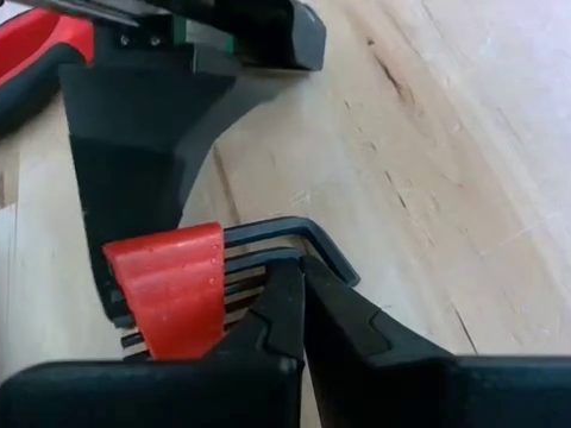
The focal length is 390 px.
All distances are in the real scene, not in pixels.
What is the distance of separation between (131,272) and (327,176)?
0.080m

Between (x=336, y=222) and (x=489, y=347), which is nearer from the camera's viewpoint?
(x=489, y=347)

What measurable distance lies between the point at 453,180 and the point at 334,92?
0.058 m

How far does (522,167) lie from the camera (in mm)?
134

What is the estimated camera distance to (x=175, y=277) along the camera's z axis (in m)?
0.104

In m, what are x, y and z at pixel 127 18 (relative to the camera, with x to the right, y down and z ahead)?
(-0.043, -0.054, 0.103)

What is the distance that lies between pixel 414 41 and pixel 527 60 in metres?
0.042

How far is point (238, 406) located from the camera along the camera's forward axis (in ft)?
0.114

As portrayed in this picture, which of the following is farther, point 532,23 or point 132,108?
point 532,23

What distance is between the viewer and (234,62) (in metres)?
0.119

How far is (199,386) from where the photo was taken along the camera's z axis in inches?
1.33

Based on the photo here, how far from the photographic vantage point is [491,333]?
11.5 centimetres

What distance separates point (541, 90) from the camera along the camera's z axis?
5.56 inches

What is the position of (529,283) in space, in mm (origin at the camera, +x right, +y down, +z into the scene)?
(74, 21, 119)

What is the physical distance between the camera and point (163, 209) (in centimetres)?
11.0

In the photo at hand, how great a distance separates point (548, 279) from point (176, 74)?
4.90 inches

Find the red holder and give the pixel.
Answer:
(167, 291)

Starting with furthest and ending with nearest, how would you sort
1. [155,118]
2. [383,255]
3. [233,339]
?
[383,255] → [155,118] → [233,339]
